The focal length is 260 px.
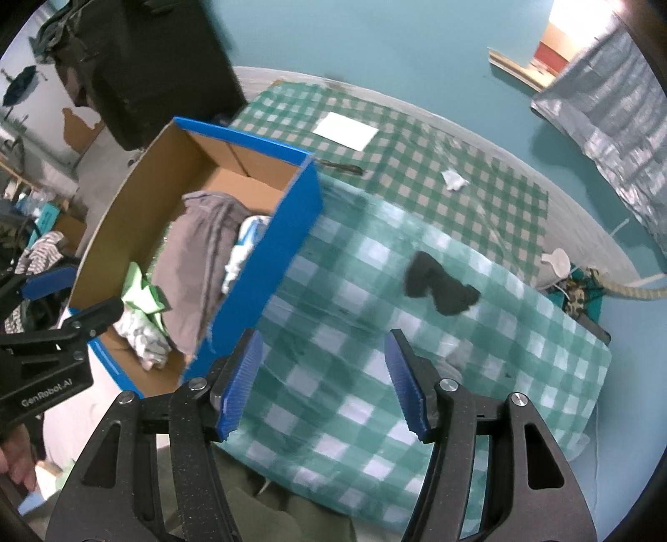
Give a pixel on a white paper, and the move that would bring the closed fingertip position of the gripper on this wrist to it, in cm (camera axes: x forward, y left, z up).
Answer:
[346,131], offset (62.6, -7.7, 48.8)

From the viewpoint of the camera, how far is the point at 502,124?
0.544 m

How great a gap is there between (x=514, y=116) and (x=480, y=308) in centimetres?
64.2

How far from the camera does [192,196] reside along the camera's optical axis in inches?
10.55

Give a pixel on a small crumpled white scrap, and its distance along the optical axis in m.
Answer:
[455, 179], 0.663 m

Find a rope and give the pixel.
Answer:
(634, 292)

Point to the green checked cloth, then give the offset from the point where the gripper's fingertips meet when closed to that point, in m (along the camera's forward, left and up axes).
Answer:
[375, 334], offset (0.155, -0.060, -0.037)

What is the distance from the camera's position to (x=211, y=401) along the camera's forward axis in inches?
2.75

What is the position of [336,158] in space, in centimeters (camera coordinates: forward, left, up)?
(74.0, -4.3, 34.2)

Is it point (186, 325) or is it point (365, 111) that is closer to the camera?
point (186, 325)

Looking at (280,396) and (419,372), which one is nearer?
(419,372)

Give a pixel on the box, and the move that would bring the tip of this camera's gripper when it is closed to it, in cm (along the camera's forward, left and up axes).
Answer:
[267, 267], offset (11.7, 5.5, 3.9)

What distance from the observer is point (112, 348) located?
0.230 metres

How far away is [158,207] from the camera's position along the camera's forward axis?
1.053ft

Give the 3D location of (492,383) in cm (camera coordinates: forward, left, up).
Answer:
(25.1, -21.6, -14.4)

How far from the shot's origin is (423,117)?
70.2 cm

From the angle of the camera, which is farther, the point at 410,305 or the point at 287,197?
the point at 410,305

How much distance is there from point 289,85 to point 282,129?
23.3 cm

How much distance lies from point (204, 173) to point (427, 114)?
2.383 feet

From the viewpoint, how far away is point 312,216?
0.984 feet

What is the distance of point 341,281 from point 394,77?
2.401 ft

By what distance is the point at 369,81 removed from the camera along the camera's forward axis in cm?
69.3
